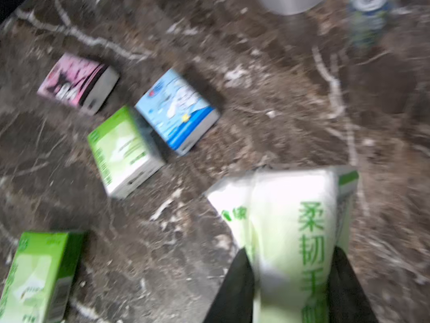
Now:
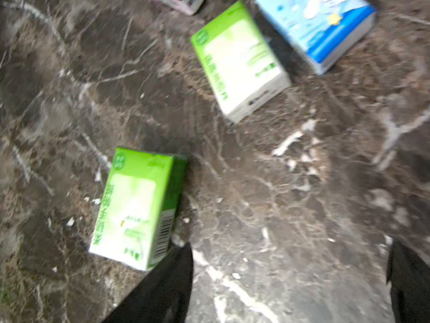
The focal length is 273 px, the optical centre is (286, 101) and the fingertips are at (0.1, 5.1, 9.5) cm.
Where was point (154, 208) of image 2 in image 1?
[50, 277]
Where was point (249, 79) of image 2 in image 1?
[125, 166]
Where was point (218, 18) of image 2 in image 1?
[107, 121]
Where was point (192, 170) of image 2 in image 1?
[90, 241]
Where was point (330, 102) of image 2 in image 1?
[192, 174]
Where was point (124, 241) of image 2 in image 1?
[24, 310]
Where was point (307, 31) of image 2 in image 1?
[168, 126]
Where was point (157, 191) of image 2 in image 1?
[53, 264]
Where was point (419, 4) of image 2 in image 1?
[249, 99]
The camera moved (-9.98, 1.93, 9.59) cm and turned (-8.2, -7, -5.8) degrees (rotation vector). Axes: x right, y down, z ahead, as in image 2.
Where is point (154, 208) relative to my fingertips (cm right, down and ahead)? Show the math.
Same point in image 1: (50, 277)
Lens distortion: small
Without the rotation = (50, 277) rotated by (8.2, 7, 5.8) degrees = (104, 195)
Parallax in x = 104 - 154 = -50 px
Pixels from centre = 104 - 286 = -182 px
Depth = (focal length * move right - pixels from centre * move ahead) / parallax = (273 * (-9.98) - (-182) * 9.59) / (-50) = (-2724.54 - (-1745.38)) / (-50) = -979.16 / (-50) = 19.6 cm
Right of the camera ~ -9.5 cm
Down from the camera ~ 7.2 cm
From the fingertips = (right, down, depth) - fingertips = (-9.5, 7.2, 19.6) - (0.1, 5.1, 9.5) = (-9.6, 2.1, 10.1) cm
If I closed now, would that point be between the fingertips? no
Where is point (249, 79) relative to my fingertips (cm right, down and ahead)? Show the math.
Same point in image 1: (125, 166)
Lens distortion: small
Without the rotation = (125, 166) rotated by (8.2, 7, 5.8) degrees = (166, 110)
Parallax in x = 166 - 249 = -83 px
Pixels from centre = 166 - 286 = -120 px
Depth = (focal length * move right - pixels from centre * move ahead) / parallax = (273 * (-9.98) - (-120) * 9.59) / (-83) = (-2724.54 - (-1150.8)) / (-83) = -1573.74 / (-83) = 19.0 cm
Right of the camera = (x - centre x) * depth / focal length = (249 - 286) * 19.0 / 273 = -2.6 cm
Down from the camera = (y - centre y) * depth / focal length = (79 - 101) * 19.0 / 273 = -1.5 cm
From the fingertips = (right, down, depth) - fingertips = (-2.6, -1.5, 19.0) - (0.1, 5.1, 9.5) = (-2.7, -6.6, 9.5) cm
If I closed now, would that point be between the fingertips? no
